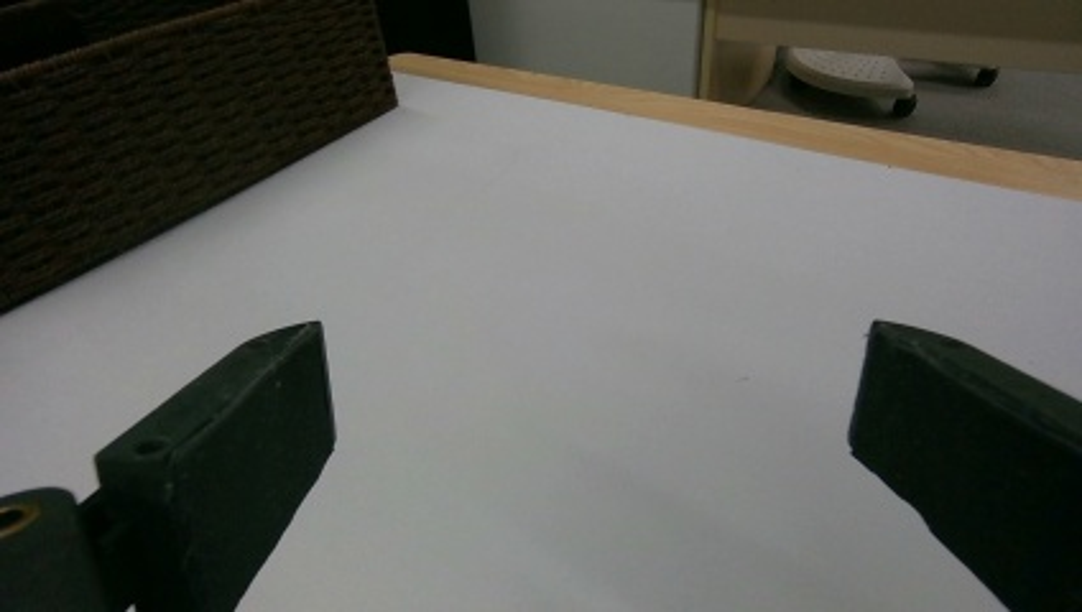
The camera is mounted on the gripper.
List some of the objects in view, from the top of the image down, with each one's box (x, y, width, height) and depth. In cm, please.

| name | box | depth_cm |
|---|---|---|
| brown wicker basket | [0, 0, 396, 314] | 38.4 |
| office chair base | [783, 48, 133, 69] | 157.5 |

